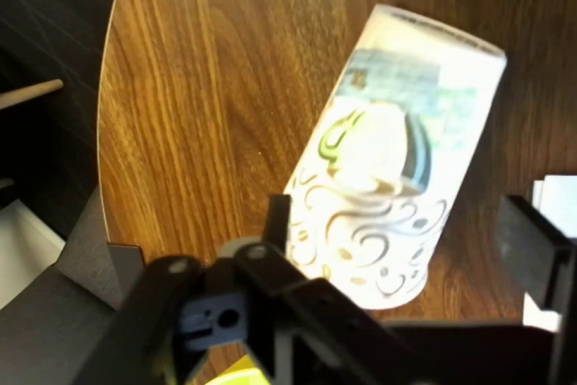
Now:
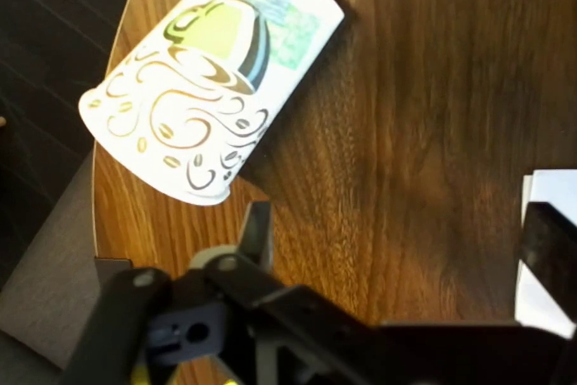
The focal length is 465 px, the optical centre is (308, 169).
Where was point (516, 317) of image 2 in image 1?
[523, 319]
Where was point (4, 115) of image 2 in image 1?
[61, 77]
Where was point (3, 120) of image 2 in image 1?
[60, 83]
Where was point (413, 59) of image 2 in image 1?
hidden
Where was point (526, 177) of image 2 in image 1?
[537, 183]
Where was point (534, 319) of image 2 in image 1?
[543, 326]
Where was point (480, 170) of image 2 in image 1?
[484, 173]
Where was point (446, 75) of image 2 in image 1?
hidden
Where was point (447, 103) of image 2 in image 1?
hidden
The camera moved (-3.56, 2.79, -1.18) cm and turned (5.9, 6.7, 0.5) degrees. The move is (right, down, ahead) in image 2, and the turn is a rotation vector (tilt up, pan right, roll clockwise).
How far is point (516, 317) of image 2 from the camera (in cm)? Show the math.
Same point in image 1: (523, 319)
Lens distortion: small
Corrected for the turn = (523, 319) rotated by (-5.9, -6.7, -0.5) degrees = (468, 364)
Parallax in x = 468 - 516 = -48 px
Pixels from centre = 468 - 308 = 160 px
Depth = (focal length * move right - pixels from centre * move ahead) / parallax = (465 * (-3.56) - 160 * (-1.18)) / (-48) = (-1655.4 - (-188.8)) / (-48) = -1466.6 / (-48) = 30.6 cm
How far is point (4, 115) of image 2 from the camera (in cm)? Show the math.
Same point in image 1: (61, 77)
Lens distortion: small
Corrected for the turn = (61, 77) rotated by (-5.9, -6.7, -0.5) degrees = (-10, 124)
Parallax in x = -10 - 4 = -14 px
Pixels from centre = -10 - 308 = -318 px
Depth = (focal length * move right - pixels from centre * move ahead) / parallax = (465 * (-3.56) - (-318) * (-1.18)) / (-14) = (-1655.4 - 375.24) / (-14) = -2030.64 / (-14) = 145.0 cm
